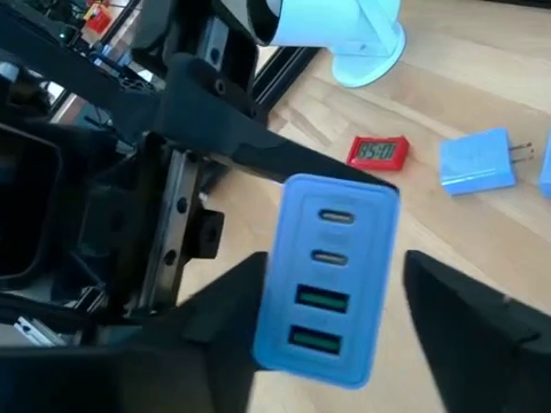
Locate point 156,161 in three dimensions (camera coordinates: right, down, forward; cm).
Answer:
(-4.3, -1.7, 14.0)

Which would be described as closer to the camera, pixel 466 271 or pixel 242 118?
pixel 242 118

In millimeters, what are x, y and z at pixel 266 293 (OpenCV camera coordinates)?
(-2, 19, 84)

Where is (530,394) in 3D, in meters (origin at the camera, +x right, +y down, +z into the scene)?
(0.039, 0.029, 0.053)

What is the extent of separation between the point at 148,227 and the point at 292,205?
0.251 ft

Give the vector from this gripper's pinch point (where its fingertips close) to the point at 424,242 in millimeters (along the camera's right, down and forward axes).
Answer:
(115, 15, 220)

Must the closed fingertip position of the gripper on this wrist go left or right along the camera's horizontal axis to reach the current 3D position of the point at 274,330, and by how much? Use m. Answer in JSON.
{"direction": "left", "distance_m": 0.020}

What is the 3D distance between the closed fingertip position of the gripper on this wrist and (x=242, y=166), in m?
0.046

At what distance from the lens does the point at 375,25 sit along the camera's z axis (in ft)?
1.343

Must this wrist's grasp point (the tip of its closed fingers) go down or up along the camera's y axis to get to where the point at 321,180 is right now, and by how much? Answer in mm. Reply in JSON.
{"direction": "up", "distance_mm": 24}

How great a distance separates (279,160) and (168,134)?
3.5cm

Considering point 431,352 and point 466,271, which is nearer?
point 431,352

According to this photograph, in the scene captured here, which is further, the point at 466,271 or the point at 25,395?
the point at 466,271

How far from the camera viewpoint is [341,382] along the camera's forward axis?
0.256 feet

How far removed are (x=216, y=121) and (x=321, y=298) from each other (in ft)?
0.228

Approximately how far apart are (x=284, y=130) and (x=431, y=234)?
283 mm

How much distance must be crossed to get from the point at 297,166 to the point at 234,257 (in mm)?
391

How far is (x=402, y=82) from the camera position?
427 millimetres

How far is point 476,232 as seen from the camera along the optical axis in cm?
30.0

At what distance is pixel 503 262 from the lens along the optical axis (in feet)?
0.908

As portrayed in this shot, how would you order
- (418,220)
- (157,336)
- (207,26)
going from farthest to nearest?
(418,220) → (207,26) → (157,336)

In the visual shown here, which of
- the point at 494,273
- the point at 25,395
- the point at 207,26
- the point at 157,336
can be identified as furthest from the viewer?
the point at 494,273

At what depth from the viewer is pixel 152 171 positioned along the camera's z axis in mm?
139

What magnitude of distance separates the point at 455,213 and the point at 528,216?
5.8 centimetres

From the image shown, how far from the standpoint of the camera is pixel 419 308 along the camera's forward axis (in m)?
0.093

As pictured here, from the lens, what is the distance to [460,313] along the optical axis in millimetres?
73

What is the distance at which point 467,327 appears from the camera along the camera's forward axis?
70mm
